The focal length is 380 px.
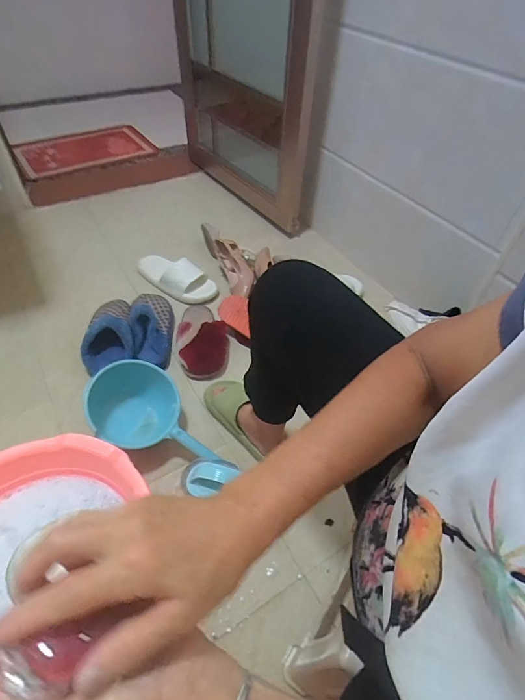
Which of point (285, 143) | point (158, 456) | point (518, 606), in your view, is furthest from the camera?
point (285, 143)

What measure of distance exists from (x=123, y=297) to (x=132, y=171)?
2.949 feet

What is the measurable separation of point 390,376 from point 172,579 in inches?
8.56

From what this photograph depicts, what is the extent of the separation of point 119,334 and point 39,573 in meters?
0.772

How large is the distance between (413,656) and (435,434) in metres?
0.128

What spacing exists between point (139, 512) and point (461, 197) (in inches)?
41.25

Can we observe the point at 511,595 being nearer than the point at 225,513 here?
Yes

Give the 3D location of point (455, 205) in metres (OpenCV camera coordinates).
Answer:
(0.495, -0.371, 0.977)

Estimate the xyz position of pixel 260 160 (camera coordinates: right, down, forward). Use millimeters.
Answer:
(-6, -678, 1359)

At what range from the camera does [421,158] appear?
978mm

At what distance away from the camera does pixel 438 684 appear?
0.672 feet

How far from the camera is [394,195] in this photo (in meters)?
1.075

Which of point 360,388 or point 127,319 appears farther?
point 127,319

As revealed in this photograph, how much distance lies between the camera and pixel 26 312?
1.099 meters

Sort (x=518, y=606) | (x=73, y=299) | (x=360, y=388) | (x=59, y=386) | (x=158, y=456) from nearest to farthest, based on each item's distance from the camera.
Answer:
(x=518, y=606), (x=360, y=388), (x=158, y=456), (x=59, y=386), (x=73, y=299)

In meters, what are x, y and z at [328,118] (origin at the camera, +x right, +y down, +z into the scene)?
(0.196, -0.688, 1.131)

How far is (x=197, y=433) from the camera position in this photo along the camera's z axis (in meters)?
0.874

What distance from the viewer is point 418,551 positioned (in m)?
0.237

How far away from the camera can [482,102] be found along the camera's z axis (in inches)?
32.49

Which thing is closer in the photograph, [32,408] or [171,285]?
[32,408]

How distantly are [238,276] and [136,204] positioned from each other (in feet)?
2.122

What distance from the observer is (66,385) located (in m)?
0.918

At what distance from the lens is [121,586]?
0.205 m
